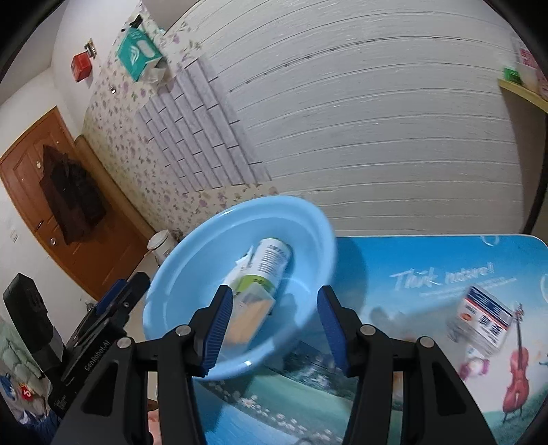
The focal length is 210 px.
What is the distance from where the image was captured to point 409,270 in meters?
0.227

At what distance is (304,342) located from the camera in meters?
0.220

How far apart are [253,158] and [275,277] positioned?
653mm

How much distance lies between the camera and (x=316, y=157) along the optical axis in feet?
2.259

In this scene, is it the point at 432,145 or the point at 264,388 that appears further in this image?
the point at 432,145

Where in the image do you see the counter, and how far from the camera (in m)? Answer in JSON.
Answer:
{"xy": [411, 259], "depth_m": 0.236}

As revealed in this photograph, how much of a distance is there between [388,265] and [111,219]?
88.98 inches

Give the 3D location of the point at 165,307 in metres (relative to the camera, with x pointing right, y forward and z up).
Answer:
(-0.149, 0.247, -0.099)

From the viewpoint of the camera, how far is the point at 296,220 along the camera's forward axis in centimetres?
27.3

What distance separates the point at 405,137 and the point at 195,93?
76.8 centimetres

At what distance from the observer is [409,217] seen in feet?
2.238

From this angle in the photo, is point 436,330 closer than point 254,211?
Yes

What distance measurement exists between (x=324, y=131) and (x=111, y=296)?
0.680m

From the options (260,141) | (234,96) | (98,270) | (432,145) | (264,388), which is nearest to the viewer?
(264,388)

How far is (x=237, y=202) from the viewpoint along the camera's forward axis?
1.056 metres

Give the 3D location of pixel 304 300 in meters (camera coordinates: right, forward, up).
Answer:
(0.039, 0.265, -0.086)

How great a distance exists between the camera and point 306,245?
0.271 meters

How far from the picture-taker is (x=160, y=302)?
9.71 inches

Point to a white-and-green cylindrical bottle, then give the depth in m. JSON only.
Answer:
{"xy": [270, 263], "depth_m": 0.275}
